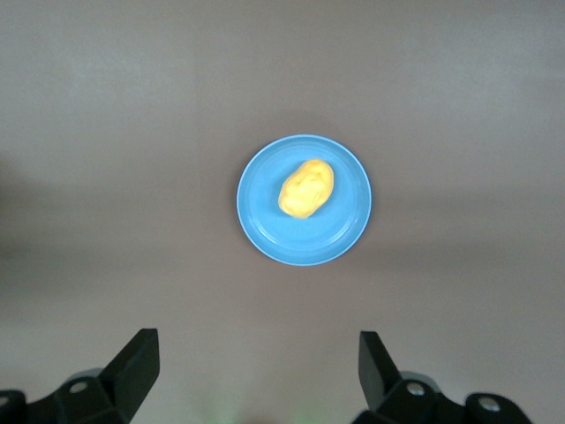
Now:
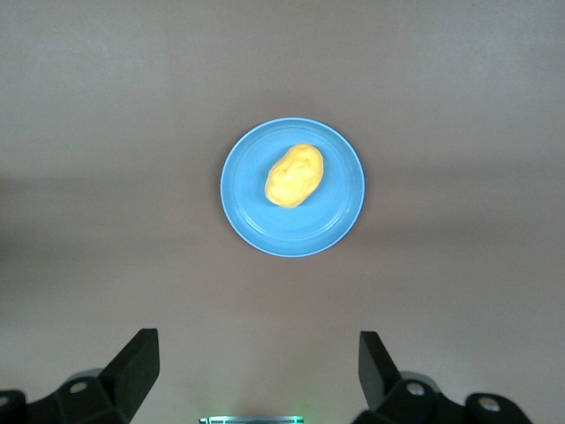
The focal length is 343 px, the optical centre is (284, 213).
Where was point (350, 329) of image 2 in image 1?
[353, 339]
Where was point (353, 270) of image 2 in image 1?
[359, 281]
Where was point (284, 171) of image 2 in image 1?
[298, 183]
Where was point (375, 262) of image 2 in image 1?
[380, 274]
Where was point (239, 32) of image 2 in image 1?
[261, 56]
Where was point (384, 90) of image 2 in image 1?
[391, 113]
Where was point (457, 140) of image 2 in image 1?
[458, 161]
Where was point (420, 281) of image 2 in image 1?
[422, 293]
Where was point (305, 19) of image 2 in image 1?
[320, 47]
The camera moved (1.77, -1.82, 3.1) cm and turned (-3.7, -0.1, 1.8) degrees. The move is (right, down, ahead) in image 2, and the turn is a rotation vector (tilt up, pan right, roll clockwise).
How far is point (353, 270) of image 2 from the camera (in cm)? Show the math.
In image 1: (359, 281)
Lens distortion: small
With the camera's turn undone = (359, 281) rotated by (3.7, 0.1, -1.8) degrees = (361, 256)
Shift in y = 256 - 270 = -14 px
Pixels from centre = 256 - 213 = 43 px
Depth = (focal length * move down - pixels from centre * move ahead) / shift = (343 * (-1.82) - 43 * 3.1) / (-14) = (-624.26 - 133.3) / (-14) = -757.56 / (-14) = 54.1 cm
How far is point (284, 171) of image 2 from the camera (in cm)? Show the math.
In image 1: (298, 183)
Lens distortion: small
With the camera's turn undone = (298, 183) rotated by (3.7, 0.1, -1.8) degrees = (297, 160)
Shift in x = 297 - 284 = 13 px
Pixels from centre = 297 - 284 = 13 px
Depth = (focal length * move right - pixels from centre * move ahead) / shift = (343 * 1.77 - 13 * 3.1) / 13 = (607.11 - 40.3) / 13 = 566.81 / 13 = 43.6 cm
